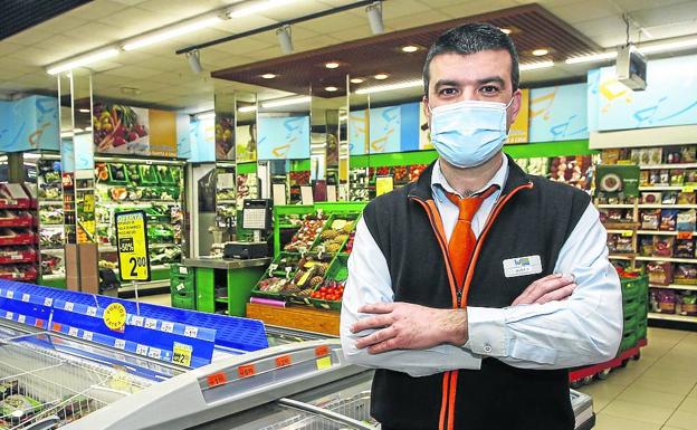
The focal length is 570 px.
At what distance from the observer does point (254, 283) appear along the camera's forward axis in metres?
7.04

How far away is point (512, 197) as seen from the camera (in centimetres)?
135

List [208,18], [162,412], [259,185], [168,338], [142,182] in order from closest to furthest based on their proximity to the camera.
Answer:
[162,412], [168,338], [208,18], [259,185], [142,182]

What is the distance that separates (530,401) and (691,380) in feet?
19.0

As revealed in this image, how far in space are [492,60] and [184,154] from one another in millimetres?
12539

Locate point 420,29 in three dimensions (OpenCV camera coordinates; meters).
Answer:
(0.79, -2.02, 6.25)

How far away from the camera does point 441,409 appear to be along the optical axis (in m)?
1.29

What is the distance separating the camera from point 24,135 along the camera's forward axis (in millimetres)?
10883

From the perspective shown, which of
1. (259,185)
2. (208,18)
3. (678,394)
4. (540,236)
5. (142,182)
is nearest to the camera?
(540,236)

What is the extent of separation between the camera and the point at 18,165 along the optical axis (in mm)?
11195

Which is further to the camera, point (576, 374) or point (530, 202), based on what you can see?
point (576, 374)

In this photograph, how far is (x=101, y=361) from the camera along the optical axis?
238cm

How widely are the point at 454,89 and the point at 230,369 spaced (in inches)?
42.8

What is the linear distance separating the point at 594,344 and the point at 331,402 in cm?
105

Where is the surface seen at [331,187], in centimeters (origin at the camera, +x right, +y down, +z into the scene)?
(-28, -45, 928)

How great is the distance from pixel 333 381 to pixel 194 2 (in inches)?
216

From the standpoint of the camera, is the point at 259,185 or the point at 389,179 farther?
the point at 259,185

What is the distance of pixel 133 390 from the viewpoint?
2049mm

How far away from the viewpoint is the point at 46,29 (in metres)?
7.35

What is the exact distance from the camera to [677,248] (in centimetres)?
872

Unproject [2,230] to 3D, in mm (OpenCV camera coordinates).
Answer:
(-5672, 257, 9398)

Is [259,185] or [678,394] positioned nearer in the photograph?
[678,394]

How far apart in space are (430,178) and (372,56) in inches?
249
